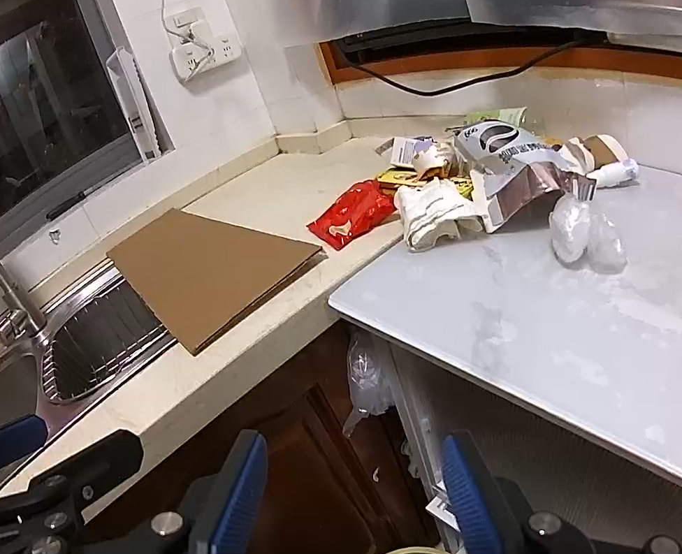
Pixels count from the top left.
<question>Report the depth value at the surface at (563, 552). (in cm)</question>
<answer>5.9 centimetres</answer>
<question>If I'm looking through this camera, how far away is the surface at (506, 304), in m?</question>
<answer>0.304 metres</answer>
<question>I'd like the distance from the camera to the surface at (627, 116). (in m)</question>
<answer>0.410 metres</answer>
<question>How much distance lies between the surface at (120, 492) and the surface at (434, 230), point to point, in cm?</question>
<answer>36.1 centimetres</answer>
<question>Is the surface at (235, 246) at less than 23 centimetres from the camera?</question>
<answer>no</answer>
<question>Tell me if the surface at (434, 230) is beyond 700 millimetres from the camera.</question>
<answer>no</answer>
